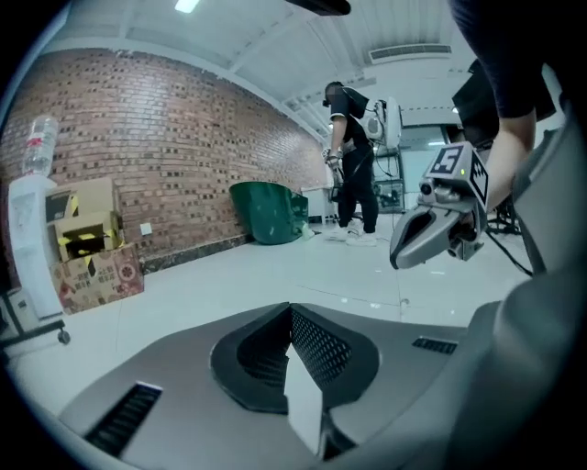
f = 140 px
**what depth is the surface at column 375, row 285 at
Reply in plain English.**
From the viewpoint of this photo, the surface at column 375, row 285 is 0.560 m away.

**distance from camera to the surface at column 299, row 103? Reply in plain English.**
From the look of it, the surface at column 299, row 103 is 2.330 m from the camera.

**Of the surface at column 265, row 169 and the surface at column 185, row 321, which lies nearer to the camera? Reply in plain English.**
Between the surface at column 265, row 169 and the surface at column 185, row 321, the one that comes first in depth is the surface at column 185, row 321.

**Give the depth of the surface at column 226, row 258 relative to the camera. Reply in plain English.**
Seen from the camera, the surface at column 226, row 258 lies at a depth of 1.211 m.

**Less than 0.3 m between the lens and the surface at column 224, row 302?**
no

